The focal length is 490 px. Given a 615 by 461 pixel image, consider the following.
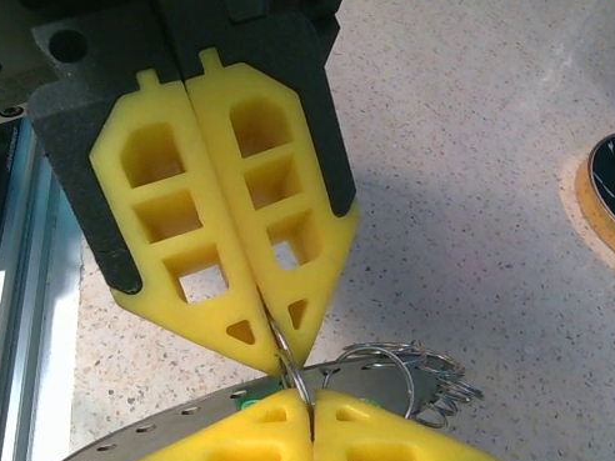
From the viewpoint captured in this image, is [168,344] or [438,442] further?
[168,344]

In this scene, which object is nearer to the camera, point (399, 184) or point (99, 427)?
point (99, 427)

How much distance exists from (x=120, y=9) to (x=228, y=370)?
0.236 meters

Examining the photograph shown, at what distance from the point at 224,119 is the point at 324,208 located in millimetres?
25

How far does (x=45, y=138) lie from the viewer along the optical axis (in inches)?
3.20

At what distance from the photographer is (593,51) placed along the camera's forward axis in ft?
1.781

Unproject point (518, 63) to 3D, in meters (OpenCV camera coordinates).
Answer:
(0.222, -0.176, 0.514)

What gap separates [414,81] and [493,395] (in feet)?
0.995

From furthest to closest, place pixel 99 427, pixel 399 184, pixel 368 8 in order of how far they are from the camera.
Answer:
pixel 368 8, pixel 399 184, pixel 99 427

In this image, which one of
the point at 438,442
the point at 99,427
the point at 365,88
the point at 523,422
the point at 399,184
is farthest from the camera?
the point at 365,88

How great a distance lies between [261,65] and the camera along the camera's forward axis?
0.090 meters

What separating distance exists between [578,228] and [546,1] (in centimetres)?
36.4

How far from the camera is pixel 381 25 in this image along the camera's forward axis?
0.530 metres

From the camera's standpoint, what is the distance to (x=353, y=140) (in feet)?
1.371

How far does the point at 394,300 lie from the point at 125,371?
6.85 inches

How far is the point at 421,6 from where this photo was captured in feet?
1.845

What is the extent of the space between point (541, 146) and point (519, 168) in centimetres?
4.1

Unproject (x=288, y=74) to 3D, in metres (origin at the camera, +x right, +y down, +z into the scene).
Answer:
(-0.004, -0.029, 0.092)

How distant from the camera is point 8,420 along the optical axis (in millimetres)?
264

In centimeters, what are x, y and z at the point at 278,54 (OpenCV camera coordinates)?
(-0.5, -3.3, 9.1)

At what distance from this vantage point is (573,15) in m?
0.587

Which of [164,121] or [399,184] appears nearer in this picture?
[164,121]

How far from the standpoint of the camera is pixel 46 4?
8.5 centimetres
